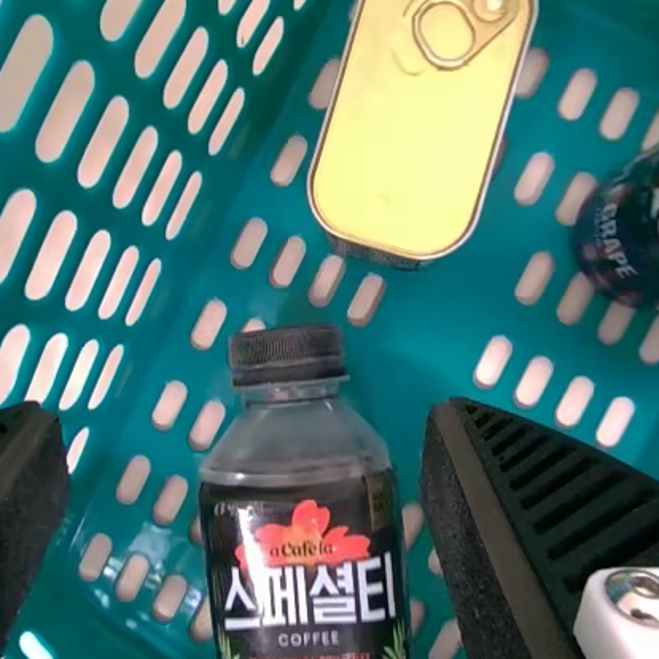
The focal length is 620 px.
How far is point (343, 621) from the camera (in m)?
0.183
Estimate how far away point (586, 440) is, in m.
0.246
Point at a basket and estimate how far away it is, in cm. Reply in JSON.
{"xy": [42, 188], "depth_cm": 15.2}
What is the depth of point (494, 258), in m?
0.246
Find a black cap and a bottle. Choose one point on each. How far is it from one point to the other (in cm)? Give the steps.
Black cap: pixel (308, 352), depth: about 19.7 cm
Bottle: pixel (300, 514), depth: about 18.3 cm
Difference across the image: about 4.8 cm
Depth difference = 19.7 - 18.3 = 1.4 cm
Distance = sqrt(difference across the image^2 + depth difference^2) = sqrt(4.8^2 + 1.4^2) = 5.0 cm
